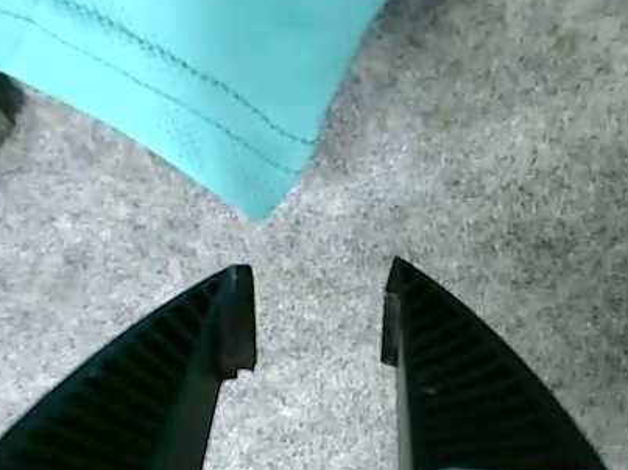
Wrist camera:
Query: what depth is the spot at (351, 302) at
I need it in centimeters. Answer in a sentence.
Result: Seen from the camera, the spot at (351, 302) lies at a depth of 16.4 centimeters.
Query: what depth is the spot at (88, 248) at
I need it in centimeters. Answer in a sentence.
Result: Seen from the camera, the spot at (88, 248) lies at a depth of 15.7 centimeters.
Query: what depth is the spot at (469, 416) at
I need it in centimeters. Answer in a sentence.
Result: Seen from the camera, the spot at (469, 416) lies at a depth of 9.2 centimeters.
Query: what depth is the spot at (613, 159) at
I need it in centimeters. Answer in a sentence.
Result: Seen from the camera, the spot at (613, 159) lies at a depth of 15.0 centimeters.
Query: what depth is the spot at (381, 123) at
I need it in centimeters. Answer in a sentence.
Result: Seen from the camera, the spot at (381, 123) lies at a depth of 14.6 centimeters.
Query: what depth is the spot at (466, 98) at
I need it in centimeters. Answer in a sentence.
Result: Seen from the camera, the spot at (466, 98) lies at a depth of 14.4 centimeters.
